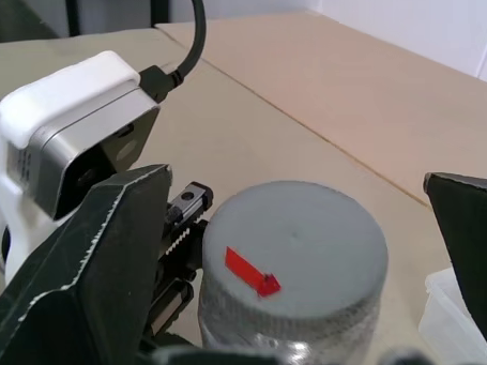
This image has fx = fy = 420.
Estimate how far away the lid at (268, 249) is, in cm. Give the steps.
True span ≈ 4.4 cm
Edge pixels: (204, 249), (386, 249)
Span in pixels = 386 - 204 = 182 px
Distance from the camera = focal length × true span / span in pixels = 420 × 4.4 / 182 = 10.2 cm
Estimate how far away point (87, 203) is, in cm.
7.3
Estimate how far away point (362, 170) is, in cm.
41.6
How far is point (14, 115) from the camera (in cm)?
11.7
